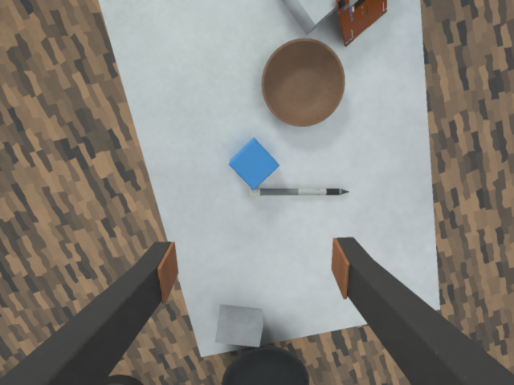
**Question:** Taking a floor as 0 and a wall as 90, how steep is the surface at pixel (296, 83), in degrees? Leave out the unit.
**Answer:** 0

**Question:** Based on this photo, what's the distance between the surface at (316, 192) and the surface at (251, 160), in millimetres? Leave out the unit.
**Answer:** 108

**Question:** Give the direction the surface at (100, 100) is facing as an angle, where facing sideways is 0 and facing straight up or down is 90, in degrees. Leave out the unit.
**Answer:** 90

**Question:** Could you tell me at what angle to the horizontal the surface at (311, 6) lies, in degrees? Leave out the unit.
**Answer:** 0

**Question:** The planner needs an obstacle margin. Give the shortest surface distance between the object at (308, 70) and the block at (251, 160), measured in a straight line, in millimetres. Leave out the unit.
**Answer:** 37

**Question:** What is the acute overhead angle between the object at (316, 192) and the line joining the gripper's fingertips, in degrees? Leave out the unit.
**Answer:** 2

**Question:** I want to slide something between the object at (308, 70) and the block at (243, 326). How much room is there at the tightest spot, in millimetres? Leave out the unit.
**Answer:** 278

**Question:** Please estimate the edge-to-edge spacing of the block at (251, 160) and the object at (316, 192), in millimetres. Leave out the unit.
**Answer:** 7

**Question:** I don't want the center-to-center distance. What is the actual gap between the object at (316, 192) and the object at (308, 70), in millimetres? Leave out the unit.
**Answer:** 88

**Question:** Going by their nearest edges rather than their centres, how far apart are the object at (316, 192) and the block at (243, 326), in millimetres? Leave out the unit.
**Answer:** 177

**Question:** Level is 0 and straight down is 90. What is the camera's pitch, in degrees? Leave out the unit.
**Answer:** 76

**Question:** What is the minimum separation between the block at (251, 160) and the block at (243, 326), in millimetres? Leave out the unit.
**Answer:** 193

